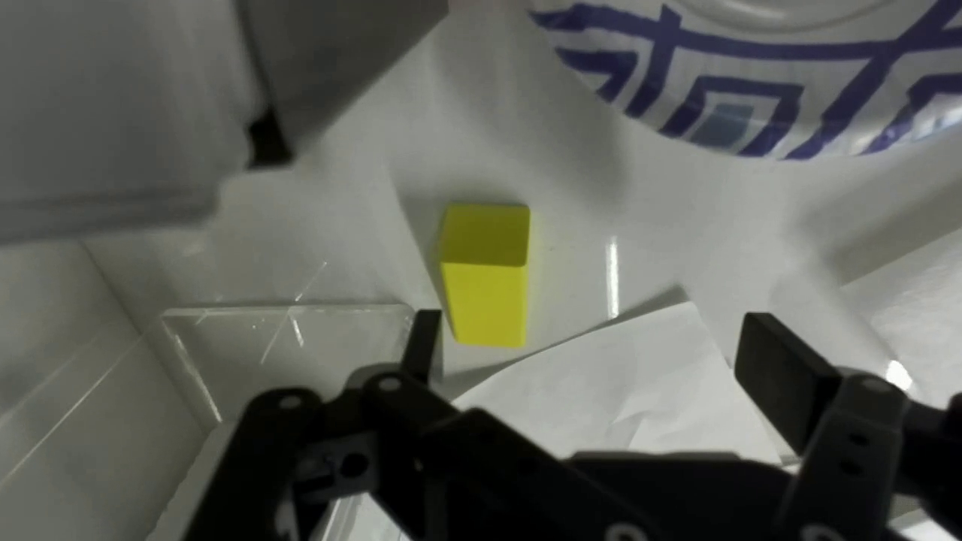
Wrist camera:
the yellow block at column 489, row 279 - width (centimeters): 3.0
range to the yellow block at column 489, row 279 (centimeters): 19.0
